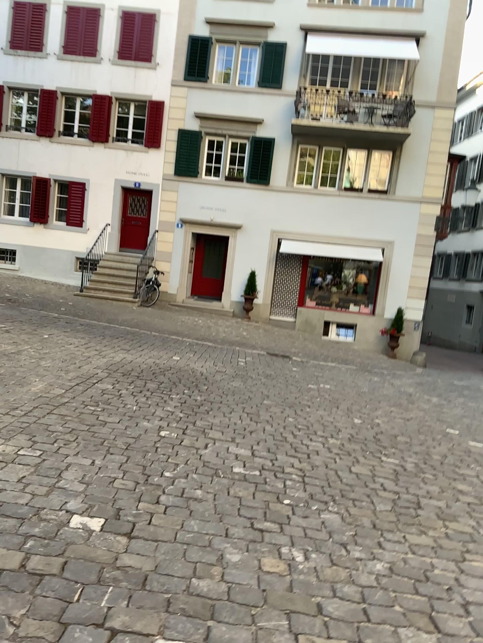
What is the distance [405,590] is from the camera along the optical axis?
243cm

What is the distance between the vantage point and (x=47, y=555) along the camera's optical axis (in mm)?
2240

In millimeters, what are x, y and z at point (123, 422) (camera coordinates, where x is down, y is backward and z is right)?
(855, -4254, -932)

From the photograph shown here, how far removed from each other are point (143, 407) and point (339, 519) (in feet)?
7.44

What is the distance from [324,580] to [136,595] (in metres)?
0.85

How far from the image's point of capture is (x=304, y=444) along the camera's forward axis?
174 inches

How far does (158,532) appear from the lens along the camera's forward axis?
2.57 meters

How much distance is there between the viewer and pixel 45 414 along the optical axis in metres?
4.14

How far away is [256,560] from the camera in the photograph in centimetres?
245

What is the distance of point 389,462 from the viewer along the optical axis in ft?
14.2

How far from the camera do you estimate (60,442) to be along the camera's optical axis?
3.58 metres

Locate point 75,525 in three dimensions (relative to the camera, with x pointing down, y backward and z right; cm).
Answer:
(99, -251, -77)

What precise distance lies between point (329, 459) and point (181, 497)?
1519mm

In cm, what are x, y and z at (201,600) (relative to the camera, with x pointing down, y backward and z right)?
(112, -210, -15)

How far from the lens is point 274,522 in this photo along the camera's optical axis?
2.87 meters

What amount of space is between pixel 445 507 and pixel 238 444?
152 centimetres
